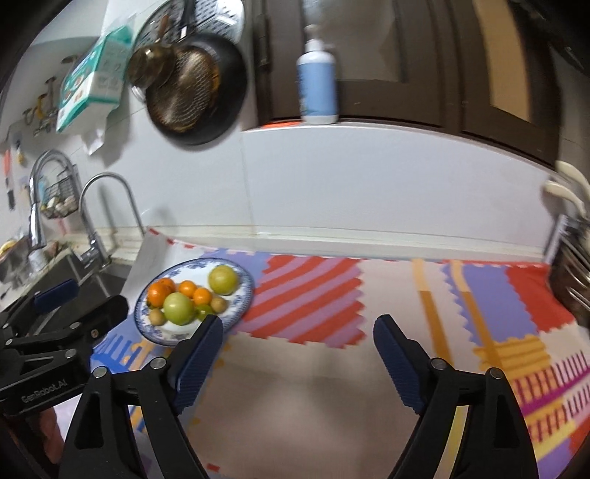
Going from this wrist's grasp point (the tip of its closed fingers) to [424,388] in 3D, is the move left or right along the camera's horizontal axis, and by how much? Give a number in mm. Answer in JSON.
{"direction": "right", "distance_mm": 43}

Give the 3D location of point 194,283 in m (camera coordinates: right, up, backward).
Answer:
(-0.177, -0.050, -0.359)

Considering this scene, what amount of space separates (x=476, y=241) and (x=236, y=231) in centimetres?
50.5

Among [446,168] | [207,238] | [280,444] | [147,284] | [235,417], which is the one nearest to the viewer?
[280,444]

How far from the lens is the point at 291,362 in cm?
25.7

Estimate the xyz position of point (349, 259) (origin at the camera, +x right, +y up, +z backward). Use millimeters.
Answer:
(95, -10, -415)

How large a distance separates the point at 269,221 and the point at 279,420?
34.2 centimetres

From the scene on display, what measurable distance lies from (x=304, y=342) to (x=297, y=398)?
0.262 feet

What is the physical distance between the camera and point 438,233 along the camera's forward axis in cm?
37.5

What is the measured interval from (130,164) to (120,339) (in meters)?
0.404

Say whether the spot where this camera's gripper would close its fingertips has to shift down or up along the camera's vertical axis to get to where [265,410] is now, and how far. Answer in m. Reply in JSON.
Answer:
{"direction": "down", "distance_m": 0.134}

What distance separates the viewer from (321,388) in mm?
224

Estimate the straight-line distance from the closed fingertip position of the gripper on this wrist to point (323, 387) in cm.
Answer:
15.2

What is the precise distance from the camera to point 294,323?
31.2cm

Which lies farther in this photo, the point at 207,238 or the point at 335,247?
the point at 207,238

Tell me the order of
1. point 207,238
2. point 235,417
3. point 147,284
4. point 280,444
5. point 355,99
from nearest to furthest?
point 280,444 → point 235,417 → point 355,99 → point 147,284 → point 207,238

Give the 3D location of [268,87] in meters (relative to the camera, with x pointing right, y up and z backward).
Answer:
(-0.058, 0.319, -0.350)

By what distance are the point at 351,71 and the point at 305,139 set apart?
6.95 inches

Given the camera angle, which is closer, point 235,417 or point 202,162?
point 235,417

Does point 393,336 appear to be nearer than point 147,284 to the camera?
Yes

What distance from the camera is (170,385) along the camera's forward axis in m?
0.062

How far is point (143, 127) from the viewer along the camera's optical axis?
1.168ft

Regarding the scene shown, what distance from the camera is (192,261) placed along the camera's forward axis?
0.437 metres

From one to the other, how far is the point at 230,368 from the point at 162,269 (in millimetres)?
291

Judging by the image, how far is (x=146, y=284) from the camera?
15.35 inches

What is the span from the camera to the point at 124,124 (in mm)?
354

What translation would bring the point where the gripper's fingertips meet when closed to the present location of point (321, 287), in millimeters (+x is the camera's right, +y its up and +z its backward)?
(37, -19, -244)
